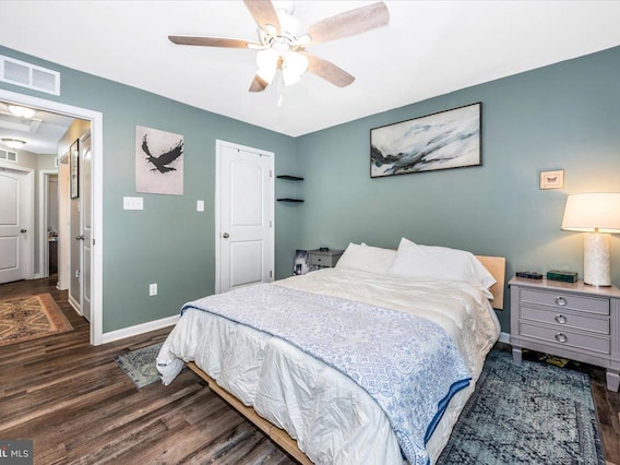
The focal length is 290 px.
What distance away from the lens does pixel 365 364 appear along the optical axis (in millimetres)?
1161

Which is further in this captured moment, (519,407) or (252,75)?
(252,75)

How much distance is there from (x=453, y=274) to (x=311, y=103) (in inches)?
92.9

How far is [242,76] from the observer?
105 inches

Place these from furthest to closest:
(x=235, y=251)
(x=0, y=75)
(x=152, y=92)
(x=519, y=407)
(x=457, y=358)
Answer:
(x=235, y=251)
(x=152, y=92)
(x=0, y=75)
(x=519, y=407)
(x=457, y=358)

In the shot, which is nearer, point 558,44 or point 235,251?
point 558,44

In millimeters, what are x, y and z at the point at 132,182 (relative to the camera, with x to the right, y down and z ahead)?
(-1805, -504, 2887)

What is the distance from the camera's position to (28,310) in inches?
142

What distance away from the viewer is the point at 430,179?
3.20 meters

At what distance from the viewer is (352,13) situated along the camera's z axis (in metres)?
1.46

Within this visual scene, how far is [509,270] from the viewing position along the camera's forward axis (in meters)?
2.72

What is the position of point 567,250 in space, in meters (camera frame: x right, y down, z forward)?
(2.18, 0.15, 2.45)

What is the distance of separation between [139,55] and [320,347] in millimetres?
2648

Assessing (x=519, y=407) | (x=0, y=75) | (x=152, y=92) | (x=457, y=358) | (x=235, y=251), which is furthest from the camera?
(x=235, y=251)

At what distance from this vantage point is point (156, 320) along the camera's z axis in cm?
311

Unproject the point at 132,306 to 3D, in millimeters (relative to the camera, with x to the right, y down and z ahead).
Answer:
(-1827, 759, 2921)

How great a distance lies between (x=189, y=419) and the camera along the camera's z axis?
1.69 metres

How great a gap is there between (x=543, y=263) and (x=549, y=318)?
573 mm

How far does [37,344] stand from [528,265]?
462 centimetres

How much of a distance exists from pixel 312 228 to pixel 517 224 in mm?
2572

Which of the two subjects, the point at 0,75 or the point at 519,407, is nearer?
the point at 519,407

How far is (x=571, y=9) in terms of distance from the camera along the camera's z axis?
72.6 inches

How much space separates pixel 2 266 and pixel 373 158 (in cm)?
652
